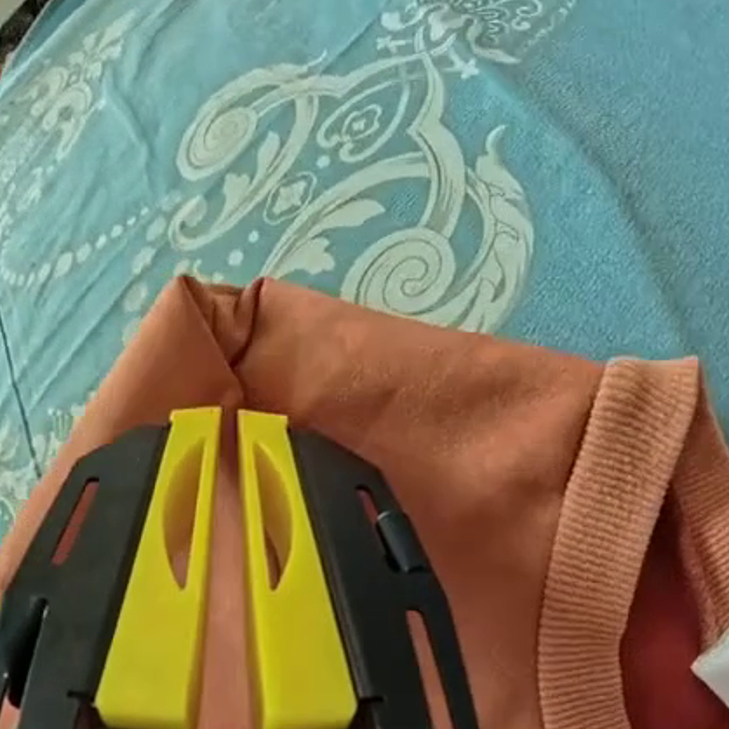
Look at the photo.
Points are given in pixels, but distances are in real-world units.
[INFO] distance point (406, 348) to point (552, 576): 10.1 centimeters.
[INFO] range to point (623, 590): 15.2 centimeters.
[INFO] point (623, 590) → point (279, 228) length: 24.6 centimeters.
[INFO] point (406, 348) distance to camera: 19.5 centimeters.
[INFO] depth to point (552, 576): 16.4 centimeters.
